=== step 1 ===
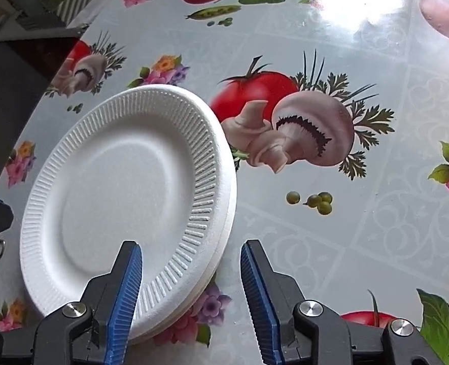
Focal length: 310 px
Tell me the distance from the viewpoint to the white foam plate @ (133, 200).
193 millimeters.

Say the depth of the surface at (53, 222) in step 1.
208 millimeters.

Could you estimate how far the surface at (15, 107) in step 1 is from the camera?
918 millimeters.

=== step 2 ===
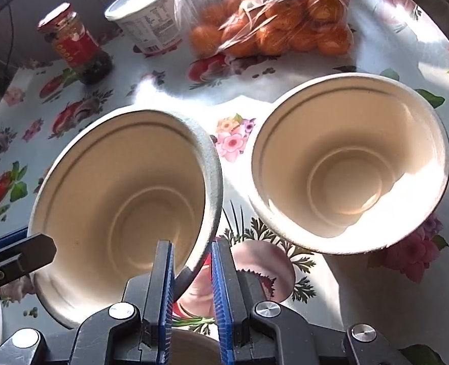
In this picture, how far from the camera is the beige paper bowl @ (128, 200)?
199 millimeters.

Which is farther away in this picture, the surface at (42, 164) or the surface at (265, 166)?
The surface at (42, 164).

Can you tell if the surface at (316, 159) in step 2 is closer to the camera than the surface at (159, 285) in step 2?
Nope.

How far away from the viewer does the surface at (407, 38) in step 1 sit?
177 millimeters.

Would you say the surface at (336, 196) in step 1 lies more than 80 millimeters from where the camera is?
Yep.

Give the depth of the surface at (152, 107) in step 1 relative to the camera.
203 millimeters.

